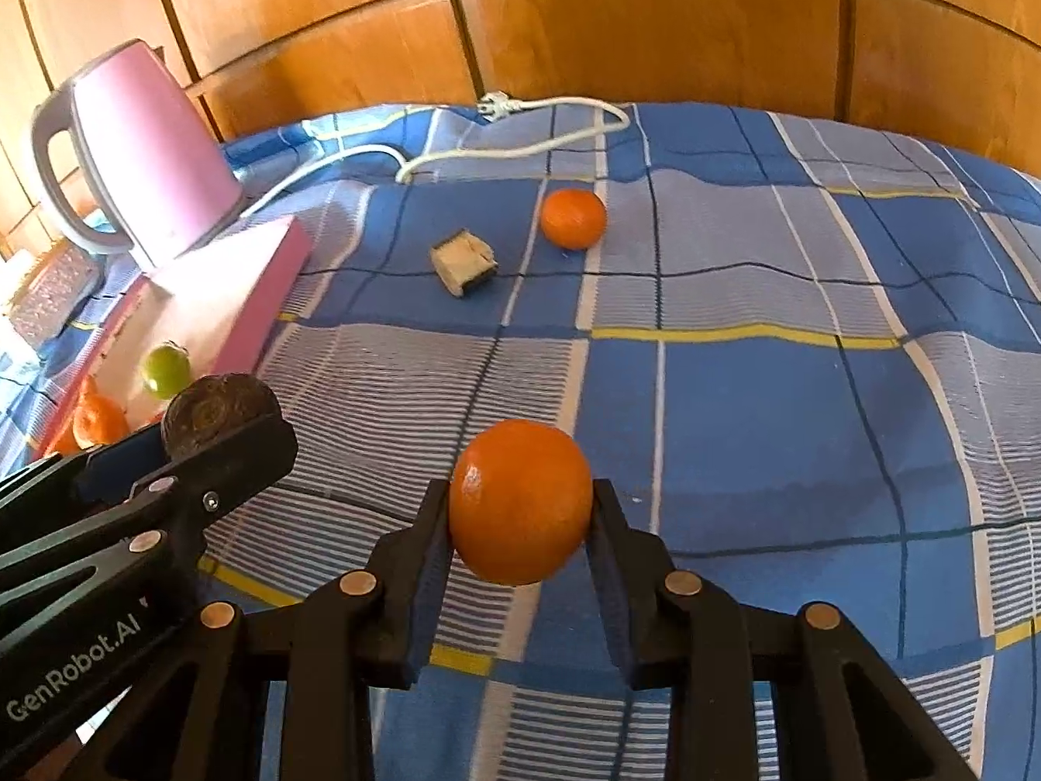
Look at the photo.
The actual distance between the pink kettle seen at x=156, y=171 and the orange seen at x=522, y=482 is close to 460 mm.
To grasp the orange seen at x=522, y=482, the gripper must open about 32 mm.
Of the orange seen at x=522, y=482 and the pink kettle, the camera is farther from the pink kettle.
